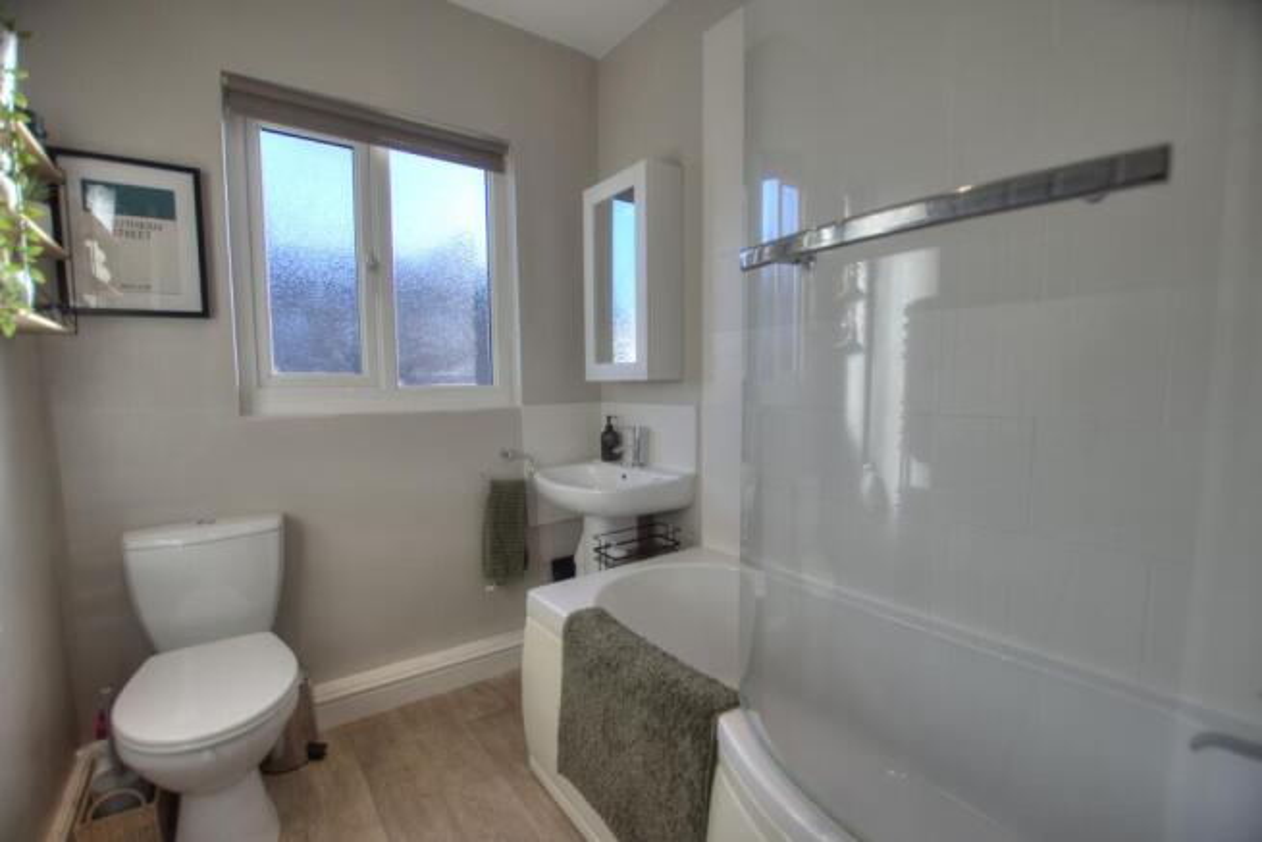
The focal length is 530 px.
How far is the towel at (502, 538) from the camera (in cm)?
191.2
